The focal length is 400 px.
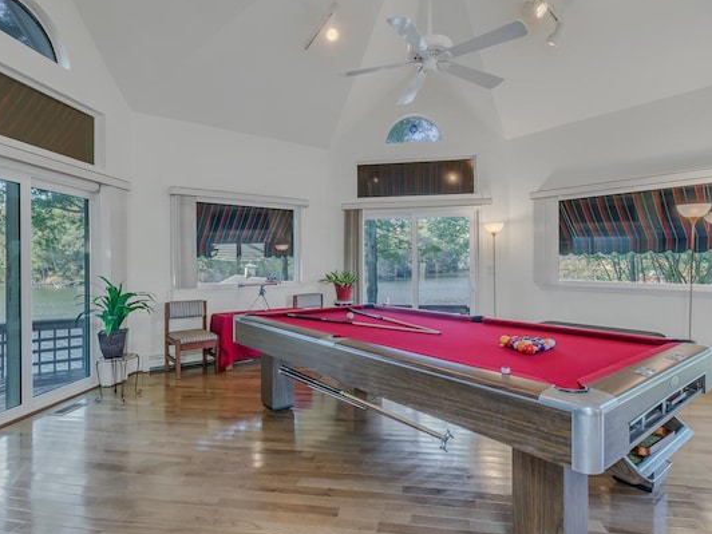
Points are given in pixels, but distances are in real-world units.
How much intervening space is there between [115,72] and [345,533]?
460cm

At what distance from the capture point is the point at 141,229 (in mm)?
4438

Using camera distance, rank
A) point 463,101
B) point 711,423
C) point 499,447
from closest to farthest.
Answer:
point 499,447, point 711,423, point 463,101

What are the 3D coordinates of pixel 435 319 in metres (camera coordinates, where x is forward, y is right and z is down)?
(3.07, 0.59, 0.39)

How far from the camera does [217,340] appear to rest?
4418 millimetres

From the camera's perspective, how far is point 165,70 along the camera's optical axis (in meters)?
4.16

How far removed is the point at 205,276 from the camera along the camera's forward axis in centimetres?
504

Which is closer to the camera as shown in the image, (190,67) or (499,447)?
(499,447)

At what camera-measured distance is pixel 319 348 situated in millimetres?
2274

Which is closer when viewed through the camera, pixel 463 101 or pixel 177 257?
pixel 177 257

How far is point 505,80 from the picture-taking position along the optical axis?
4984mm

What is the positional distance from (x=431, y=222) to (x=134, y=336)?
4165 mm

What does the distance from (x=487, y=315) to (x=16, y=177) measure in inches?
213

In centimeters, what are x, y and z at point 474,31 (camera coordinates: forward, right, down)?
(464, 132, -265)

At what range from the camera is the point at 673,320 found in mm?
4446

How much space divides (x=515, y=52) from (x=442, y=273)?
2867 millimetres

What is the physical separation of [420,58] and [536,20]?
1.84 meters

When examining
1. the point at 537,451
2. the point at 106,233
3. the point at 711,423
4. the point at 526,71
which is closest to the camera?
the point at 537,451

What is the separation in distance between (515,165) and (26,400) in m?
5.93

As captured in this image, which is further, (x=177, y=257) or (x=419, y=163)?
(x=419, y=163)

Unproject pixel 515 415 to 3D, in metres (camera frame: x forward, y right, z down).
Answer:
(1.42, 0.54, 0.51)

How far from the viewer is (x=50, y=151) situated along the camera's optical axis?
130 inches

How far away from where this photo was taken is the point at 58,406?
336cm
